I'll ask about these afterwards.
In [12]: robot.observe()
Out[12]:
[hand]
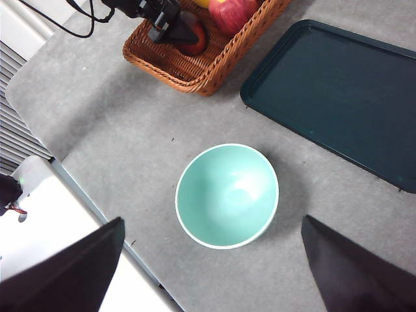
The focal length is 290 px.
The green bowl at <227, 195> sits 0.377 metres from the camera.
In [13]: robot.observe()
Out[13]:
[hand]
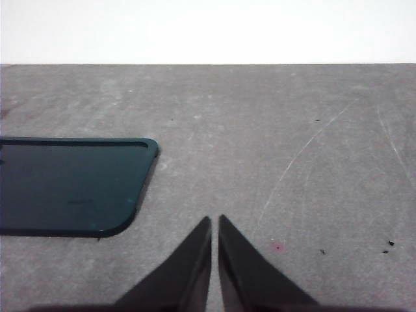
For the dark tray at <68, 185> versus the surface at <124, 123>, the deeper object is the surface at <124, 123>.
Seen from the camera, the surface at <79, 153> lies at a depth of 0.370 metres.
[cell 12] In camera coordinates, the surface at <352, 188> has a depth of 0.330 metres.
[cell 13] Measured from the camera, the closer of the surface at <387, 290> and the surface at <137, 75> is the surface at <387, 290>.
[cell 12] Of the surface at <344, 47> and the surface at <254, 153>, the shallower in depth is the surface at <254, 153>.
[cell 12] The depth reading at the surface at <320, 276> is 0.105 metres.
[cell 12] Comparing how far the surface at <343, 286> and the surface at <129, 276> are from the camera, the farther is the surface at <129, 276>.
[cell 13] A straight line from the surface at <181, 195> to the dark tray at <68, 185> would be 0.125 metres long.
